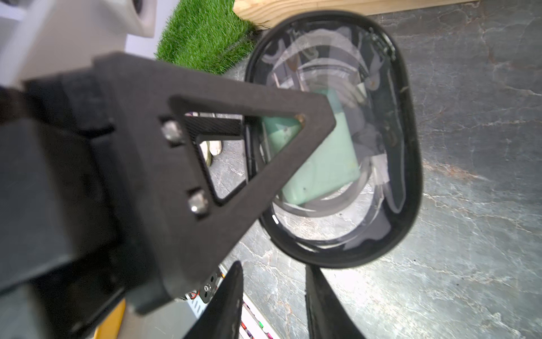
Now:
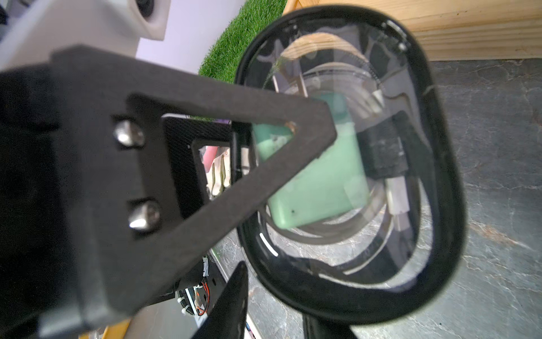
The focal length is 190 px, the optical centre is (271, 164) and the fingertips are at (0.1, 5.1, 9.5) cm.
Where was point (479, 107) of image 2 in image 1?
[442, 54]
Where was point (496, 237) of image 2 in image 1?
[460, 174]
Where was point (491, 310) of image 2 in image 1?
[456, 240]
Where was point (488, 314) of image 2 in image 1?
[454, 243]
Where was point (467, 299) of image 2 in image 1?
[436, 234]
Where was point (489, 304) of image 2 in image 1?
[455, 235]
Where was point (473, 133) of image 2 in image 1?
[437, 80]
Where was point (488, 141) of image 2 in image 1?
[451, 86]
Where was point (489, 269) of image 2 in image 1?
[453, 205]
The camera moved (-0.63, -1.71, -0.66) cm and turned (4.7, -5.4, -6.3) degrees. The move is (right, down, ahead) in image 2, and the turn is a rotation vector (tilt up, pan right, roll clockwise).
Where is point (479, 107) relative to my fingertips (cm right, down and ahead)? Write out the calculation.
Match in image 1: (442, 54)
Lens distortion: small, but non-square pixels can throw off triangulation
Depth ~ 20.3 cm
Right of the camera ~ 22.2 cm
Down from the camera ~ -5.7 cm
From the fingertips = (right, down, depth) - fingertips = (22.2, -5.7, 20.3) - (0.1, 5.1, 9.5) = (22.1, -10.8, 10.8) cm
Between the fingers? no
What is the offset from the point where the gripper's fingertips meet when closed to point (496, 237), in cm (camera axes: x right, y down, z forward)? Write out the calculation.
Match in image 1: (460, 174)
Lens distortion: small, but non-square pixels can throw off triangulation
Depth ~ 17.7 cm
Right of the camera ~ 21.0 cm
Down from the camera ~ 6.4 cm
From the fingertips = (right, down, depth) - fingertips = (21.0, 6.4, 17.7) - (0.1, 5.1, 9.5) = (20.9, 1.3, 8.2) cm
Between the fingers? no
